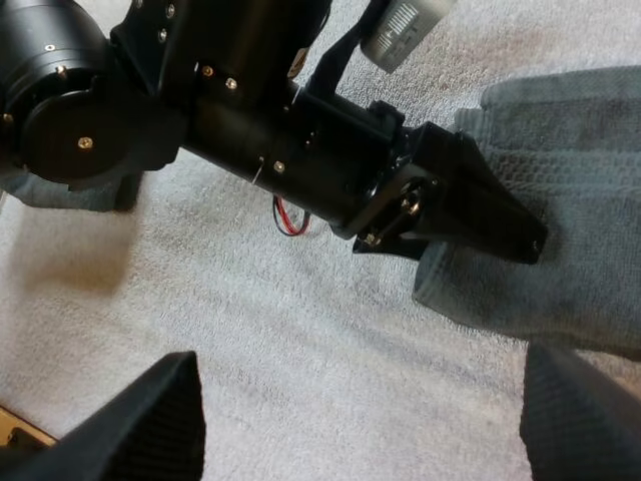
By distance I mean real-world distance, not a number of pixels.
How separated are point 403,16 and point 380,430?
0.259 metres

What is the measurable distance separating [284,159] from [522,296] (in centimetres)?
16.9

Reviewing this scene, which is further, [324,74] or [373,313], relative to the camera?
[373,313]

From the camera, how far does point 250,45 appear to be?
245mm

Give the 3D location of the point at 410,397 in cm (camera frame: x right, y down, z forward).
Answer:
(5.3, 9.6, 39.6)

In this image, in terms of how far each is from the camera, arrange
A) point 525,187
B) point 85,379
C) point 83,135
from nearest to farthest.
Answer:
point 83,135 < point 525,187 < point 85,379

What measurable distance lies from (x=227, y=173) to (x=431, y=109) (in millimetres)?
178

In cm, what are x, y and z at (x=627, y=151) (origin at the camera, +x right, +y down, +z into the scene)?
(18.0, -5.9, 36.9)

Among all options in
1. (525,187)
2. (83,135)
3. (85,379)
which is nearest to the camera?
(83,135)

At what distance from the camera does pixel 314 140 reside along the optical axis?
281mm

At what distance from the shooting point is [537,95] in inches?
15.77

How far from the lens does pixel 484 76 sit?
0.424 metres

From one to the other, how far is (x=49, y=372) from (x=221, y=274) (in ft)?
0.661

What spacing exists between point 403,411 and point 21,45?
0.966 feet

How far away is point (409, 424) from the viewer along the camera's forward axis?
15.45 inches

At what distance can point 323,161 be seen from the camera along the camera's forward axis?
286 mm

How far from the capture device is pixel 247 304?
0.471 m

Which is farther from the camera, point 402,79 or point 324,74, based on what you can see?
point 402,79

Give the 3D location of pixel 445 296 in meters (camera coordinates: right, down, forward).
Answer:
(0.073, 0.029, 0.379)

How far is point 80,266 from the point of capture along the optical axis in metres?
0.569

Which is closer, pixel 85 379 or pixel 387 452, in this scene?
pixel 387 452

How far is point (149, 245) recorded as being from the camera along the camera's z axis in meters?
0.534

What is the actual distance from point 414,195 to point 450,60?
200 millimetres
